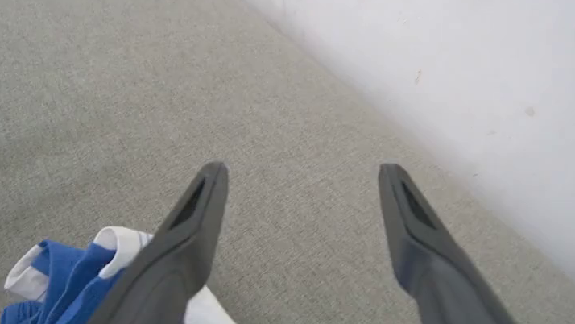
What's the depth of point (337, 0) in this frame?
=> That's 501 millimetres.
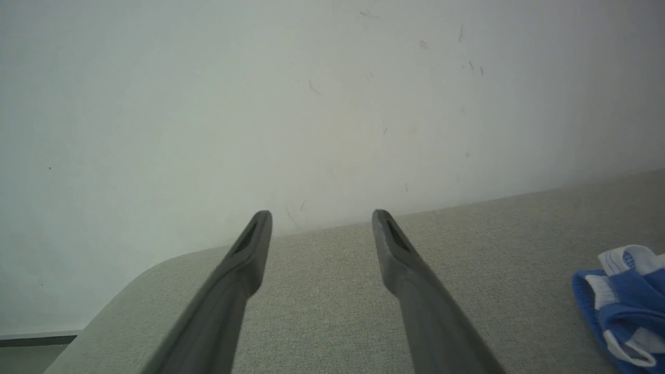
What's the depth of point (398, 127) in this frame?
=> That's 492 millimetres.
